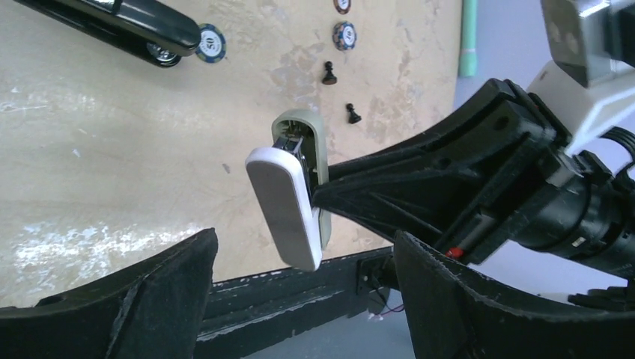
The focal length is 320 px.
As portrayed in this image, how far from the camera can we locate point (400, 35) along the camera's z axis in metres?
0.631

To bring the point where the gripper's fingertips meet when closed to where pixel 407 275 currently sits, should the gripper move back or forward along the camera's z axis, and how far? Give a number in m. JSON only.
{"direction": "back", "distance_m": 0.026}

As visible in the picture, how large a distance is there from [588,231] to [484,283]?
0.130 metres

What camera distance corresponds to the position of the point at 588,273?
69.5 cm

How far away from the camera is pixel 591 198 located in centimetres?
16.6

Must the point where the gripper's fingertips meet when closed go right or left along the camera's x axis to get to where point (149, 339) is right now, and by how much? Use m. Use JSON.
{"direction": "left", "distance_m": 0.040}

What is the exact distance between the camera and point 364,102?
570mm

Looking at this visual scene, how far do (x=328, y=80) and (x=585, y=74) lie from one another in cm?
36.9

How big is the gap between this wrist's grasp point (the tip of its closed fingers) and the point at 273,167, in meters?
0.036

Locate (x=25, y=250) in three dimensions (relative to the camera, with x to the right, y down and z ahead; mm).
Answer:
(-240, 55, 257)

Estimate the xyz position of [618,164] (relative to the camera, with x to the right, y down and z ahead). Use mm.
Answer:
(617, -38, 665)

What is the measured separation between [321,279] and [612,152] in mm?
666

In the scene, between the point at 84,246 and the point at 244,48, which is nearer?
the point at 84,246

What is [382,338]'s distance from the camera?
2.408 feet

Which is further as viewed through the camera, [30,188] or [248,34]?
[248,34]

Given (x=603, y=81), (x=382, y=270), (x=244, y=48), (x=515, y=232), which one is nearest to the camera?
(x=603, y=81)

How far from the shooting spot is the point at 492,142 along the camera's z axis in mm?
151

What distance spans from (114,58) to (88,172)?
0.340 feet

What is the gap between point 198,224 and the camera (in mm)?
367

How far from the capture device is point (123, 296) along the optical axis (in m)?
0.076

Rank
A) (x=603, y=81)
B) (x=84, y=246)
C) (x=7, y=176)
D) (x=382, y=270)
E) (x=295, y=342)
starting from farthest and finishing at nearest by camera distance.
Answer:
(x=382, y=270), (x=295, y=342), (x=84, y=246), (x=7, y=176), (x=603, y=81)

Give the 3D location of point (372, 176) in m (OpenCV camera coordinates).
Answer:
(0.029, -0.003, 0.187)

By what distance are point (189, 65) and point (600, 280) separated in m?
0.878

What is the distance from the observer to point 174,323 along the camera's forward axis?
0.103 metres

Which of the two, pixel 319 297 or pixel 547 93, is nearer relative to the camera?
pixel 547 93

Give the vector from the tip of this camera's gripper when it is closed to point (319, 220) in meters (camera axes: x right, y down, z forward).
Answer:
(0.006, 0.000, 0.060)

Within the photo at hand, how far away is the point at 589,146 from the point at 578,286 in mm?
312
